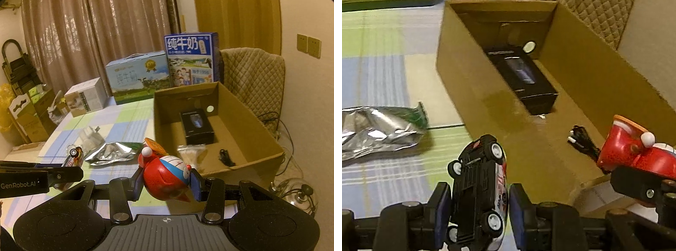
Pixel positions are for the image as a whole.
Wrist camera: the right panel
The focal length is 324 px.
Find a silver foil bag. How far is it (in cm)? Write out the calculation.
Position in the image: (356, 135)
Endpoints: (350, 107), (360, 158)
Size in pixels = sqrt((360 - 350)^2 + (158 - 107)^2) = 52 px
True size ≈ 6.2 cm
Depth = focal length * true size / size in pixels = 324 * 6.2 / 52 = 38.6 cm
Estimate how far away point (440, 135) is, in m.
0.432
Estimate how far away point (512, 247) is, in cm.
33.2
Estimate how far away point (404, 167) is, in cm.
38.2
